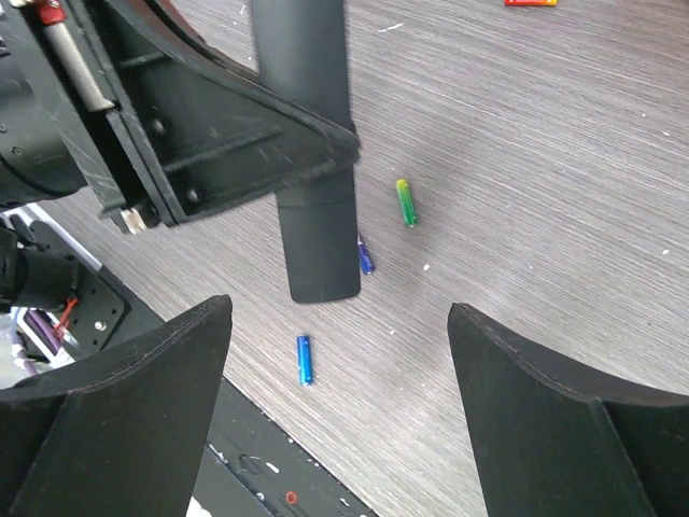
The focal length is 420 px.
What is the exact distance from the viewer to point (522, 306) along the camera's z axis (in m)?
0.33

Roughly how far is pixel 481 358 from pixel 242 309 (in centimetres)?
32.5

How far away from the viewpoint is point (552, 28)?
355 millimetres

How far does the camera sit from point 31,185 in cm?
17.1

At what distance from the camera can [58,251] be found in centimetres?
49.7

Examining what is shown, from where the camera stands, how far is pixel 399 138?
0.39 m

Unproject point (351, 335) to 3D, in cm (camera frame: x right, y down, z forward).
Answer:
(0.5, 6.7, 36.8)

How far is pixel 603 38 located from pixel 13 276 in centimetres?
56.8

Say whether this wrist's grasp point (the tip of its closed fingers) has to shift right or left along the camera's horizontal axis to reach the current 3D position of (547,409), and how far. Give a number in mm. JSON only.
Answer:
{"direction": "right", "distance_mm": 40}

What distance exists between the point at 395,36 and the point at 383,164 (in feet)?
0.43

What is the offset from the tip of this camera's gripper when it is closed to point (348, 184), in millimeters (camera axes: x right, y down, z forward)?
(4, -52, 49)

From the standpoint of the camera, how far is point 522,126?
0.35 meters

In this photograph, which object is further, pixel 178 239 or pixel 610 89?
pixel 178 239

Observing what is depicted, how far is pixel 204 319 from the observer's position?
0.402 feet

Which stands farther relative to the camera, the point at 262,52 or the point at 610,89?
the point at 610,89

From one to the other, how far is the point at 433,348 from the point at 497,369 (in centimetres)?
24.8

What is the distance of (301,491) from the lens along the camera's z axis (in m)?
0.36

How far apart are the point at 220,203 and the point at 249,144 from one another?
0.090 ft

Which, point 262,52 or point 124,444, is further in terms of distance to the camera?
point 262,52

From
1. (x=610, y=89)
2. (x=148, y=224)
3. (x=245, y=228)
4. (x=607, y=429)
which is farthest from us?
(x=245, y=228)

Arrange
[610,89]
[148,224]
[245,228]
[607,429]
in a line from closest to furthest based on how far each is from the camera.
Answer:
[607,429]
[148,224]
[610,89]
[245,228]

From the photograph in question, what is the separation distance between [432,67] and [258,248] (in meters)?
0.24

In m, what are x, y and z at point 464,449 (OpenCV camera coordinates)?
(0.091, 0.148, 0.323)

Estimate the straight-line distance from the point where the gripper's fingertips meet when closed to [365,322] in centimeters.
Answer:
22.1

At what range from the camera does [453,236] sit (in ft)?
1.16

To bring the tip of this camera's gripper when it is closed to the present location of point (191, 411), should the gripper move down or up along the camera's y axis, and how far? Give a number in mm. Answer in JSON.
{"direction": "down", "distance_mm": 23}

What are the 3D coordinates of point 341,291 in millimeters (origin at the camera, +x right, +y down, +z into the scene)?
(-2, 17, 219)
